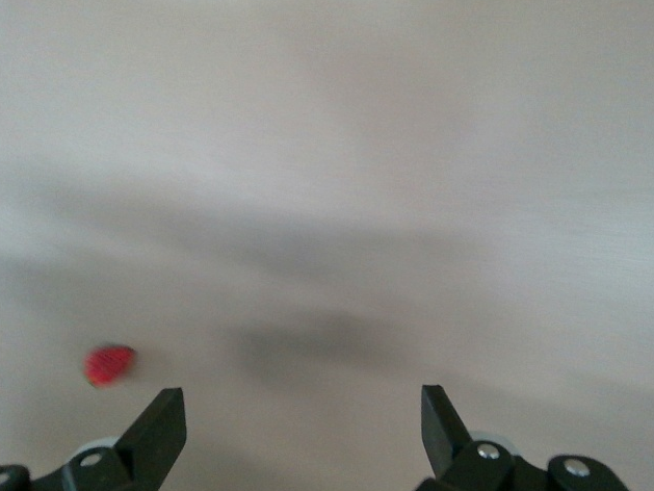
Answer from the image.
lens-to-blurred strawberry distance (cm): 33.8
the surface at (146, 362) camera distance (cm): 33.5
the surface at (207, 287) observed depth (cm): 31.6
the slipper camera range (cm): slipper not visible
